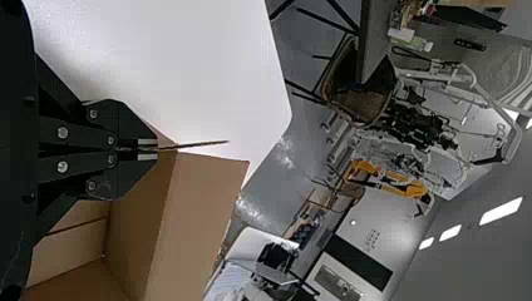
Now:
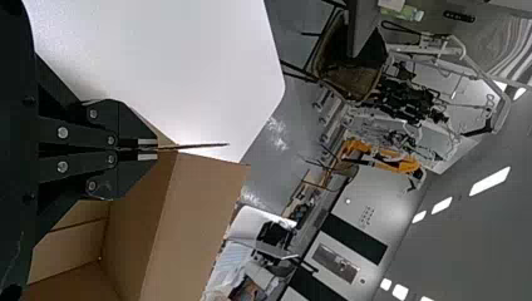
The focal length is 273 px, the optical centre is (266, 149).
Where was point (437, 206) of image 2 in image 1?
[445, 233]
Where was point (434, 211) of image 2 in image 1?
[442, 238]
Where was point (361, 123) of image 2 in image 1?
[369, 145]
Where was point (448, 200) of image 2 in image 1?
[457, 227]
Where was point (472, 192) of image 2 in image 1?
[482, 221]
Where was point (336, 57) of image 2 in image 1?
[346, 81]
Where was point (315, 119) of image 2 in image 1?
[323, 140]
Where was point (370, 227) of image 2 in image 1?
[375, 251]
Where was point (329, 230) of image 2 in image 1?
[333, 251]
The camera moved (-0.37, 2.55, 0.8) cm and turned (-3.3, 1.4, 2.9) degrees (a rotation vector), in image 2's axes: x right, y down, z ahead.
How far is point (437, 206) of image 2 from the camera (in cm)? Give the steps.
Match in image 1: (445, 233)
Lens distortion: small
Corrected for the turn = (445, 233) rotated by (3.3, -1.4, -2.9) degrees = (437, 206)
Parallax in x = 437 - 437 = 0 px, too small to triangulate
Estimated depth ≈ 679.6 cm
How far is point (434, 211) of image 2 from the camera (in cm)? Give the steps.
Match in image 1: (442, 238)
Lens distortion: small
Corrected for the turn = (442, 238) rotated by (3.3, -1.4, -2.9) degrees = (434, 211)
Parallax in x = 434 - 434 = 0 px, too small to triangulate
Estimated depth ≈ 683.4 cm
